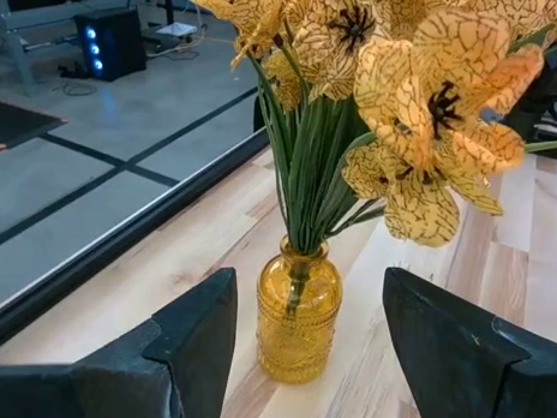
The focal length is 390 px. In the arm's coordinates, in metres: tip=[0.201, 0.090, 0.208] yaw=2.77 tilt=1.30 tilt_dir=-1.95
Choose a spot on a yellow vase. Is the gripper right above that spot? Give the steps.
Yellow vase: pixel (297, 315)
Going straight down, the gripper lands: below the image
Gap right in the image ~ 0.011 m
Gap up in the image ~ 0.102 m
Image right, in the arm's axes = (cos(yaw), sin(yaw)) = (cos(2.77), sin(2.77)) = (-0.932, 0.363)
Image up, in the arm's axes = (-sin(yaw), cos(yaw)) = (-0.363, -0.932)
Move = gap right * image right + gap up * image up = 0.011 * (-0.932, 0.363) + 0.102 * (-0.363, -0.932) = (-0.047, -0.091) m
New position = tip + move = (0.201, 0.090) + (-0.047, -0.091) = (0.154, -0.001) m
Length of the move = sqrt((-0.047)**2 + (-0.091)**2) = 0.102 m
Lined up (within 0.02 m)? 0.102 >= 0.02, so no
